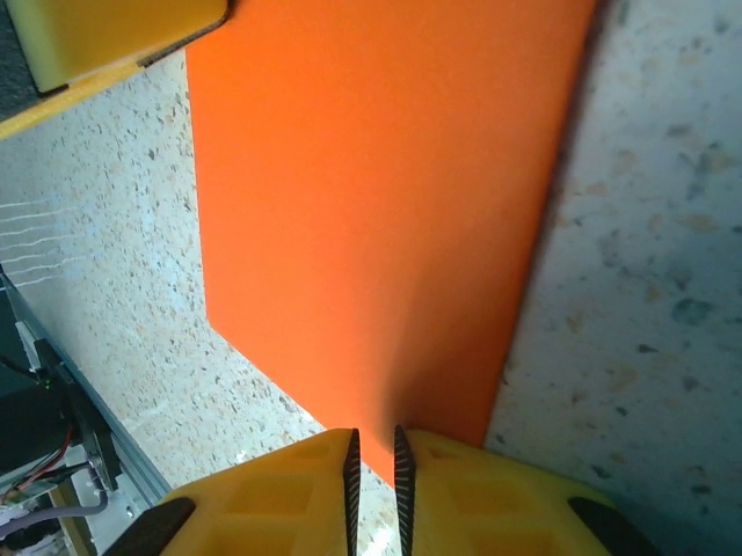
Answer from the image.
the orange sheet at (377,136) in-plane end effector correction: 0 centimetres to the left, then 6 centimetres up.
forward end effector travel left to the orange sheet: 1 centimetre.
